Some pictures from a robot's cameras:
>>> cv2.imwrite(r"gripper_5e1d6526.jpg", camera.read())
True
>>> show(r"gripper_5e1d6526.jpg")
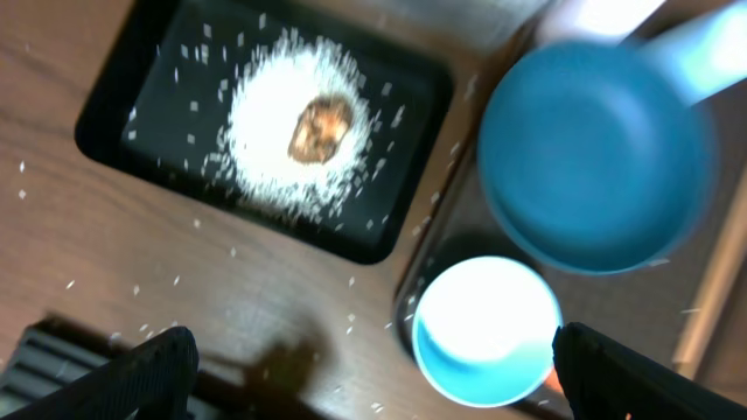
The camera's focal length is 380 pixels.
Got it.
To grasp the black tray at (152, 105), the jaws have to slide left.
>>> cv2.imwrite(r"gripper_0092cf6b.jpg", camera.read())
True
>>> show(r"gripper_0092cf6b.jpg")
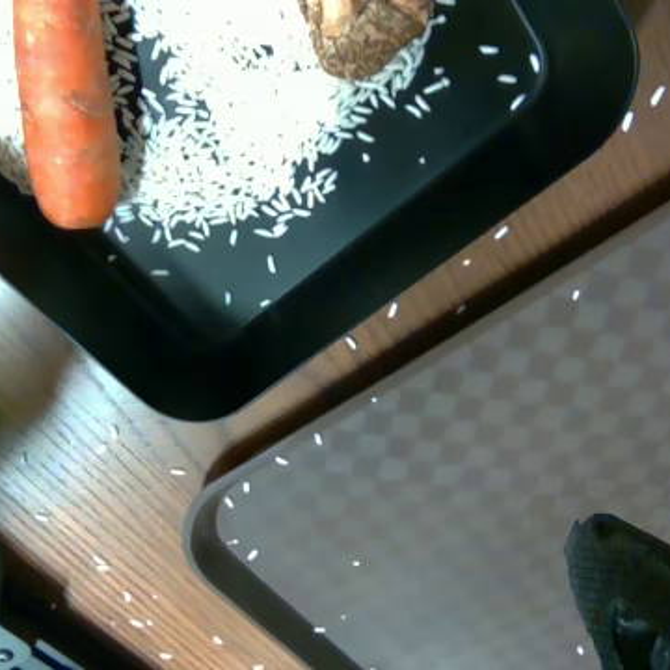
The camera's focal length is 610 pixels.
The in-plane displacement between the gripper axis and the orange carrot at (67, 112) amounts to 64 millimetres left and 53 millimetres up.
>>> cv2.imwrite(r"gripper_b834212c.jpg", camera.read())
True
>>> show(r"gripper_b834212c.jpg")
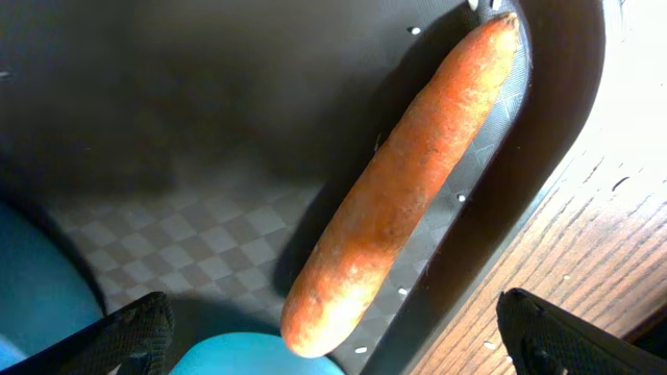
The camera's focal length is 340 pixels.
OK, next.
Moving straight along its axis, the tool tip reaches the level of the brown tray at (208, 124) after 42 millimetres.
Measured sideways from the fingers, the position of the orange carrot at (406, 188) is 21 millimetres right.
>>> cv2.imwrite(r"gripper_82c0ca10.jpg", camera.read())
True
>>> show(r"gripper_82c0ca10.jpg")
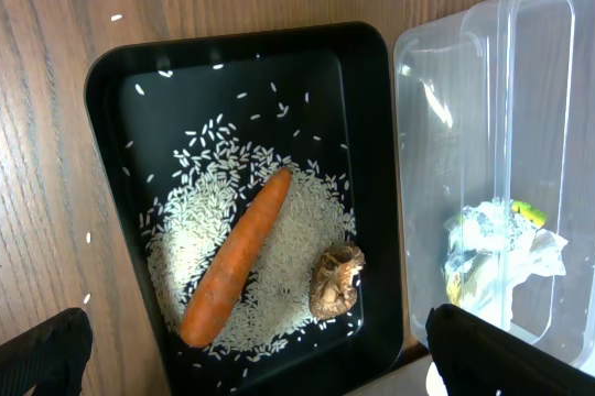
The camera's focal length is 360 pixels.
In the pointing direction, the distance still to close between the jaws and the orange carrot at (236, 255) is 126 millimetres.
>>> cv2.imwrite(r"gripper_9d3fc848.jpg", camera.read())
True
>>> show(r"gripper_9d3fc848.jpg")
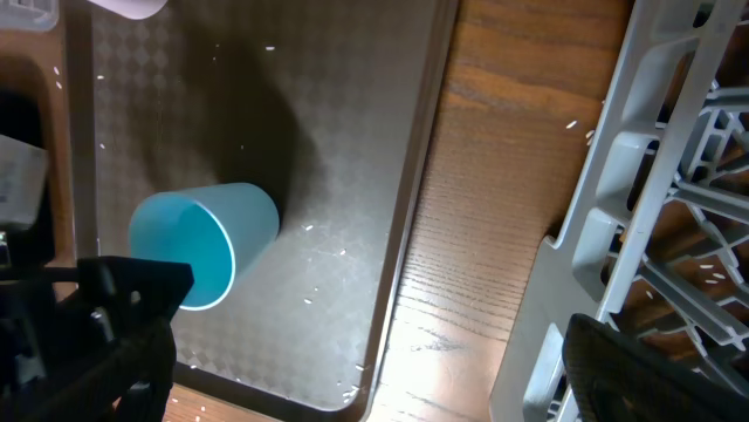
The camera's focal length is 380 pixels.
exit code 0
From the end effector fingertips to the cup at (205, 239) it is 224 millimetres.
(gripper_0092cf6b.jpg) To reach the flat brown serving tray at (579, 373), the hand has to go right.
